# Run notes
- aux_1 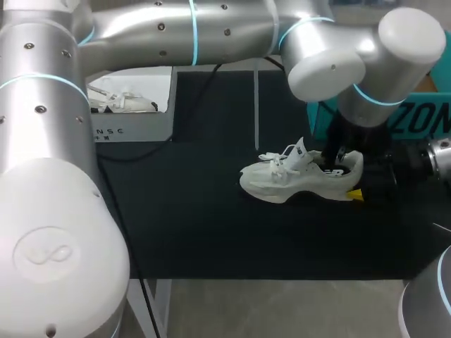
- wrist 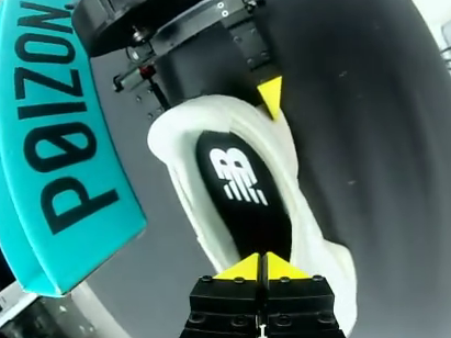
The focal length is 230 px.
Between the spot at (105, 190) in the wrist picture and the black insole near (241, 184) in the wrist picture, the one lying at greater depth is the spot at (105, 190) in the wrist picture.
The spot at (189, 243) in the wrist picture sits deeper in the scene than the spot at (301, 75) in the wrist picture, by 0.084 m.
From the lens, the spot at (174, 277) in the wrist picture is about 0.303 m away.
